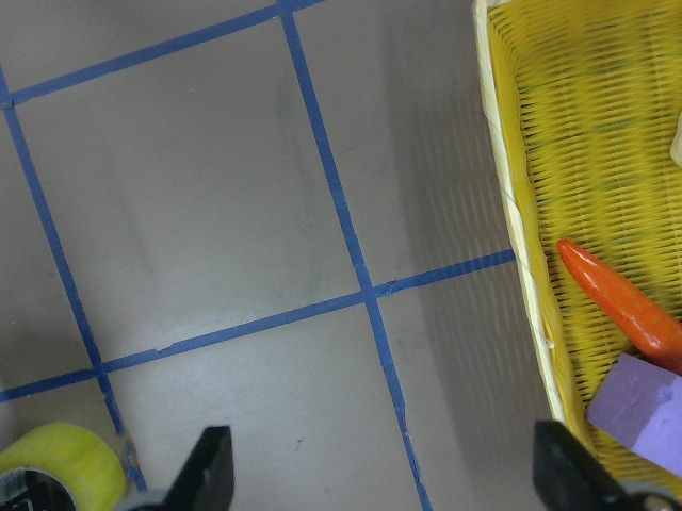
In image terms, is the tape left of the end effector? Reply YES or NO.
YES

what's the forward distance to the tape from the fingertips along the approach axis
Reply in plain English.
Approx. 22.4 cm.

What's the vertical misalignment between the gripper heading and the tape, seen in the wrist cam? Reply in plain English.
It's 12.9 cm down.

